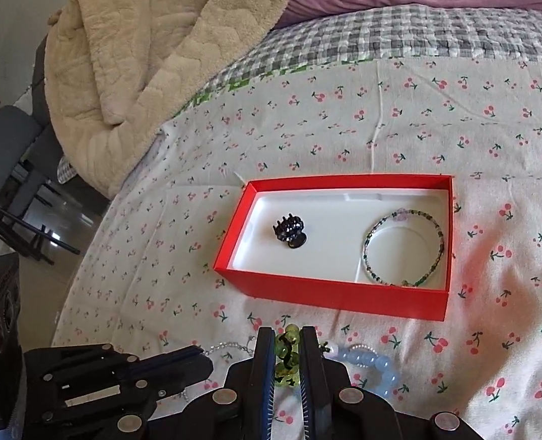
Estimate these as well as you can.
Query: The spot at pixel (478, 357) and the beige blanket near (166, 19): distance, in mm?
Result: 908 mm
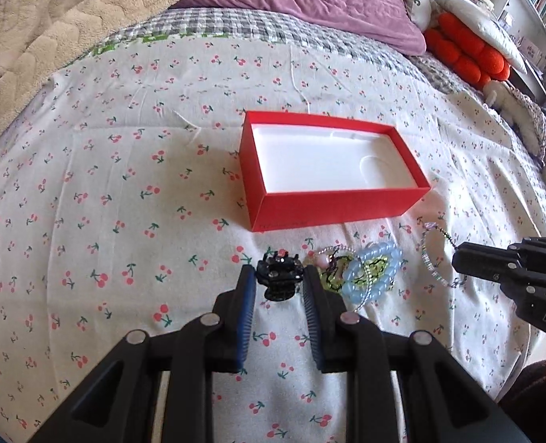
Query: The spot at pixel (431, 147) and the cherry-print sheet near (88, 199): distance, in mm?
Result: 481 mm
